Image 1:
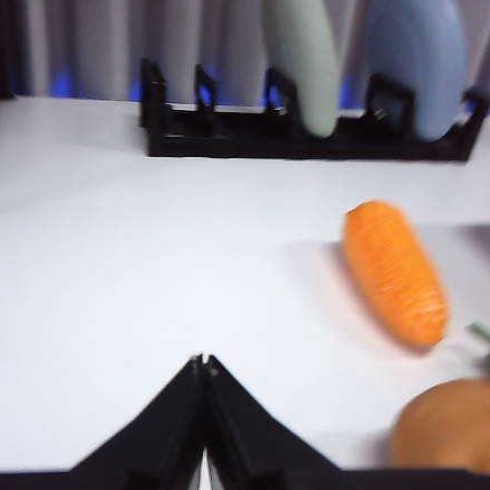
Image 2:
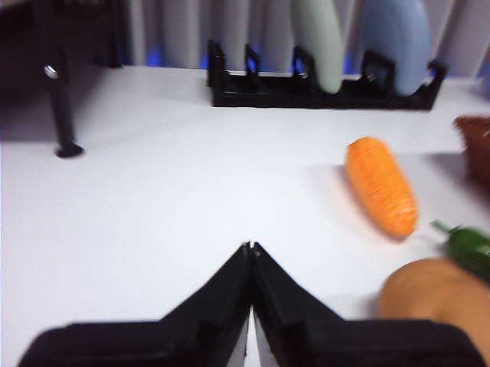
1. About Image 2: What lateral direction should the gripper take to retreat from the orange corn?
left
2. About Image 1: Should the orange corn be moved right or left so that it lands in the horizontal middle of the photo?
left
